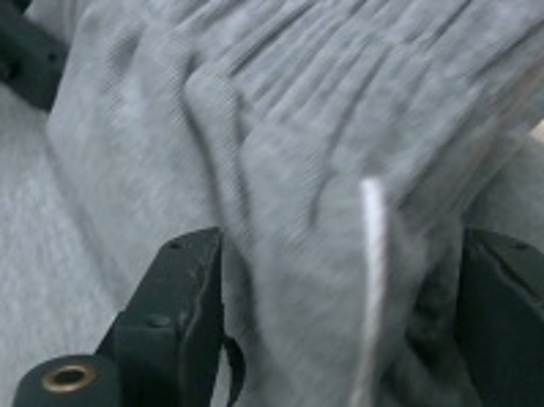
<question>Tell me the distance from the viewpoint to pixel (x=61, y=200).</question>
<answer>approx. 7.3 in</answer>
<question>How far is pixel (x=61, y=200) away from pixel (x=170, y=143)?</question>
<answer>approx. 2.7 in</answer>
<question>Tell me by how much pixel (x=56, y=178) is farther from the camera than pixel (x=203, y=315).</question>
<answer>approx. 4.5 in</answer>
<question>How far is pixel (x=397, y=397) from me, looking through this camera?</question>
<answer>approx. 3.8 in</answer>
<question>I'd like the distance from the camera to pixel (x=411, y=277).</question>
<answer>approx. 3.7 in</answer>
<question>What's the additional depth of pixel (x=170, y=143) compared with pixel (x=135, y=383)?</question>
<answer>approx. 2.6 in</answer>
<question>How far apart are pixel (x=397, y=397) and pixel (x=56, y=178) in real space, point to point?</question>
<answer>approx. 5.4 in</answer>
